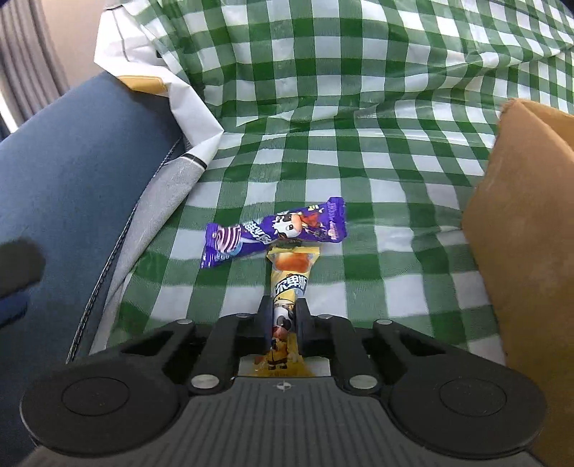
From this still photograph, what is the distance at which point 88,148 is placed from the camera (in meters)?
0.181

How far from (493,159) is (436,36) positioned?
253mm

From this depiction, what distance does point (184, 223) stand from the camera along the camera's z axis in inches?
9.30

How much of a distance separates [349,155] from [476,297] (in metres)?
0.193

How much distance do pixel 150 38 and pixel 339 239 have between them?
1.080 ft

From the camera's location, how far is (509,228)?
124 millimetres

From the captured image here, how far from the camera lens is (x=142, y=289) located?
19.3 cm

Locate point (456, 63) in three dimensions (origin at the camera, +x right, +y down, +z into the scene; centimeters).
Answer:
(23.6, -24.0, 24.9)

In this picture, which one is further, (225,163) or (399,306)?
(225,163)

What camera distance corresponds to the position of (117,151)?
217mm

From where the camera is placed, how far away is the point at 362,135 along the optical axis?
0.303 m

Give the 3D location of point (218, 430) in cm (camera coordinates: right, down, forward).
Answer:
(-1.2, 3.6, 4.1)

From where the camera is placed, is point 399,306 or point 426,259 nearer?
point 399,306

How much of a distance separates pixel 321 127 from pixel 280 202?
6.00 inches

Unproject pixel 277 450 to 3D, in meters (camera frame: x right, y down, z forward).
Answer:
(-0.001, 0.037, 0.037)

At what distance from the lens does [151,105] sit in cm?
26.1

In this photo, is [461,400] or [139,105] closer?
[461,400]

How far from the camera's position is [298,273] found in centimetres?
15.0

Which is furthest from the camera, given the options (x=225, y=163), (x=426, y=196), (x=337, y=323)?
(x=225, y=163)

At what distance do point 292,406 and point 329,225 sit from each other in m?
0.134

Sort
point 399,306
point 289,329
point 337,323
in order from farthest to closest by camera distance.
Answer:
point 399,306 > point 289,329 > point 337,323

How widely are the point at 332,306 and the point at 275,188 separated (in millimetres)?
126

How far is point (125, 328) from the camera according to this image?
0.544 ft
